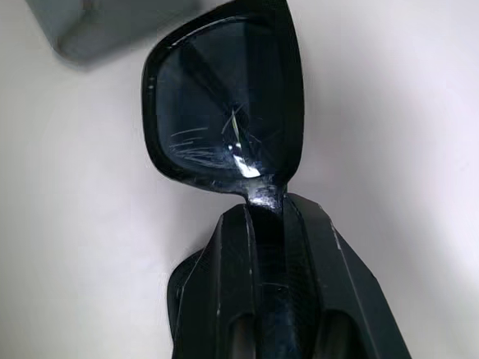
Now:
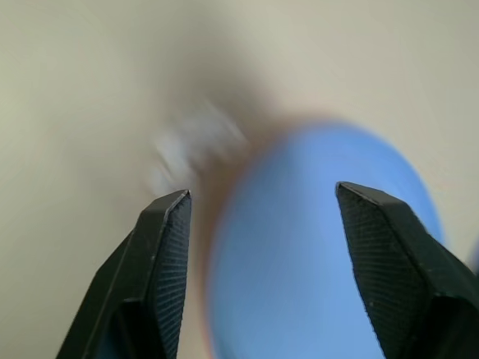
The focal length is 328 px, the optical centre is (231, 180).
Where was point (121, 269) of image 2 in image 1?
on the gripper
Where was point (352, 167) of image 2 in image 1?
out of view
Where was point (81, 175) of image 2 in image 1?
out of view
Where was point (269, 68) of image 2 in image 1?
out of view
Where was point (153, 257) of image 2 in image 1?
on the gripper
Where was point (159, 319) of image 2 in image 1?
on the gripper
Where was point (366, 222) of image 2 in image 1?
on the gripper
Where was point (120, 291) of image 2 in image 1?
on the gripper
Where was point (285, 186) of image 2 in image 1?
out of view
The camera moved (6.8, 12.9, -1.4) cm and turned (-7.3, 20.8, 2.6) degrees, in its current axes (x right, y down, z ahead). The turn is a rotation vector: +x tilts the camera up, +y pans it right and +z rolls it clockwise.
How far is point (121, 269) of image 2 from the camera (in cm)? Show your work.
Same point in image 1: it moves with the camera, so can't triangulate
Estimated depth ≈ 6.4 cm
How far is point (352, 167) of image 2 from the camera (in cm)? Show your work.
Same point in image 1: out of view, so can't triangulate
Estimated depth ≈ 23.1 cm
